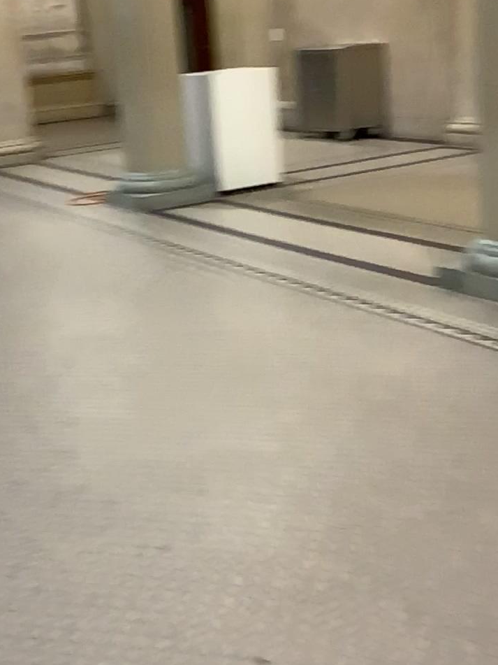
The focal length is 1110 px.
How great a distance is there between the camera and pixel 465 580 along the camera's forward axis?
2.95 m

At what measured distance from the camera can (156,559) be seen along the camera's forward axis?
315cm

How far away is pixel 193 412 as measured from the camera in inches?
169

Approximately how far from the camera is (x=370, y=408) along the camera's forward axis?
420 centimetres

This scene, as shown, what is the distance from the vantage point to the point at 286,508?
343cm

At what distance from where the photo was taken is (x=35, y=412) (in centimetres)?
437

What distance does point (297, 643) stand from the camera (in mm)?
2717
